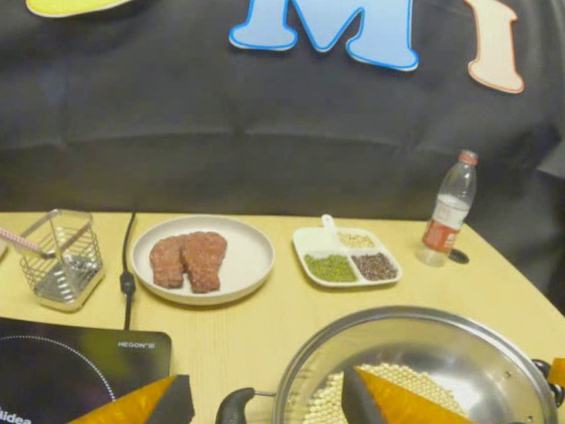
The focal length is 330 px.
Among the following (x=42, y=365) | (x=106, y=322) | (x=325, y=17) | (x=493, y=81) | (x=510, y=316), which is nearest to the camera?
(x=42, y=365)

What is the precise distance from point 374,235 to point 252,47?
0.445m

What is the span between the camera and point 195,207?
631 millimetres

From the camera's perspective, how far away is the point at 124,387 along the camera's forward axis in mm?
201

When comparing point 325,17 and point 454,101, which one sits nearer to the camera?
point 325,17

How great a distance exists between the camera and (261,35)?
48.7 centimetres

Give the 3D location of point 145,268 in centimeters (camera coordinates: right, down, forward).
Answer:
(-20.5, 9.3, 44.2)

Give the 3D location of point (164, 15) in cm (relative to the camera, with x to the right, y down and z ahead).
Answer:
(-19.2, -39.4, 42.8)

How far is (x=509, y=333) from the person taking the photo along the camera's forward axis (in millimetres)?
365

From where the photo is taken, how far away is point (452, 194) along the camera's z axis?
19.00 inches

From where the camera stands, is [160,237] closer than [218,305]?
No

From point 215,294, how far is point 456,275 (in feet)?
1.366

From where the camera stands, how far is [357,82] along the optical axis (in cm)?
55.5

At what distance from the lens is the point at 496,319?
1.303 ft

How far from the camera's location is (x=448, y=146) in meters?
0.622

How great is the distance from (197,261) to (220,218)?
0.422 ft

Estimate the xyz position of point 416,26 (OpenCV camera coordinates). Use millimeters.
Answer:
(276, -432, 504)

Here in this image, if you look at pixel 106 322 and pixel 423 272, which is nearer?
pixel 106 322

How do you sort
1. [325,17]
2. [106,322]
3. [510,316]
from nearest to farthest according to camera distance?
[106,322], [510,316], [325,17]

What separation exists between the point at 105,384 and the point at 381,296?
384 millimetres

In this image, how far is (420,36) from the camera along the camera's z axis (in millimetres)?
515

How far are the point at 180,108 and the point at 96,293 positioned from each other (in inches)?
14.94

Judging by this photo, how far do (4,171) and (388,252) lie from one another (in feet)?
2.581
